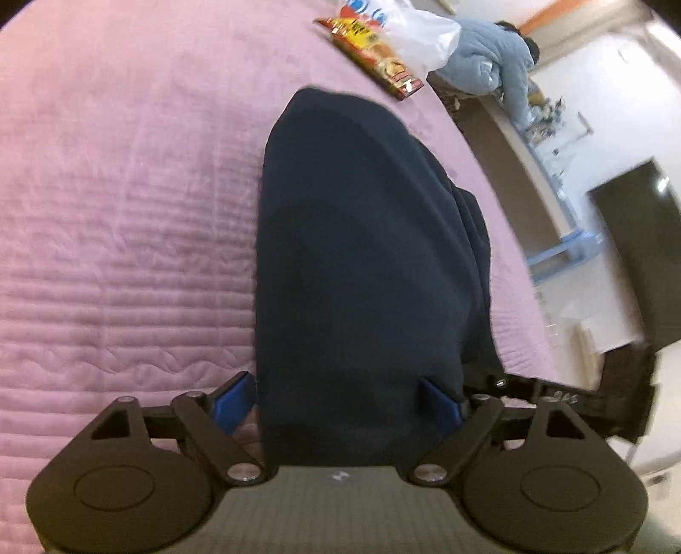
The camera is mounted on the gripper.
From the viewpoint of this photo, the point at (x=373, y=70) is 49.0 cm away.
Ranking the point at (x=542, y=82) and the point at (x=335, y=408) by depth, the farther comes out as the point at (x=542, y=82).
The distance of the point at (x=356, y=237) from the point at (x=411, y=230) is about 3.9 cm.
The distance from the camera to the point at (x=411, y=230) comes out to 17.9 cm.
